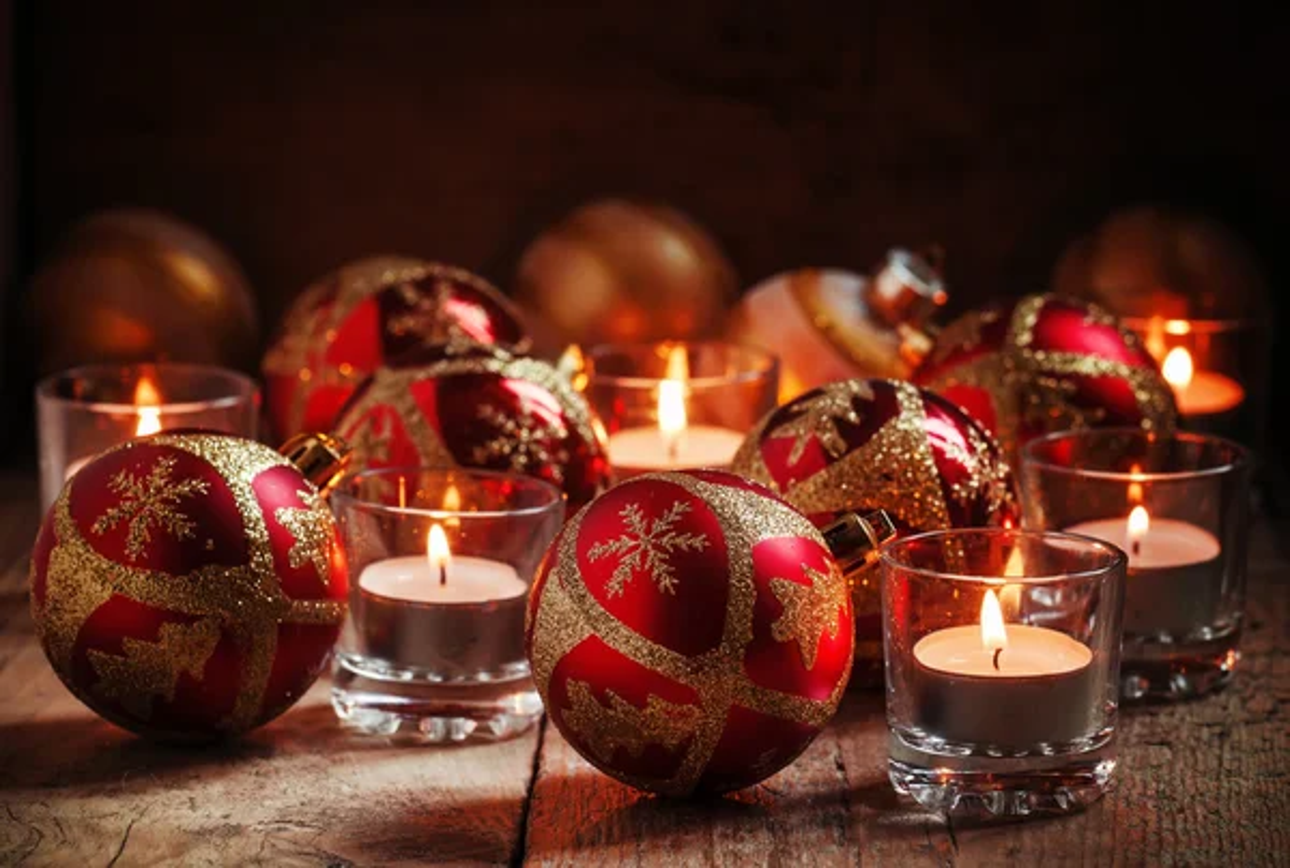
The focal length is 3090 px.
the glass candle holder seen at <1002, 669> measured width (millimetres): 48
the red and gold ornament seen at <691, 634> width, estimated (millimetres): 66
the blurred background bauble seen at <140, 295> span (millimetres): 71
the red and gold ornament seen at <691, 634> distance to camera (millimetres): 622
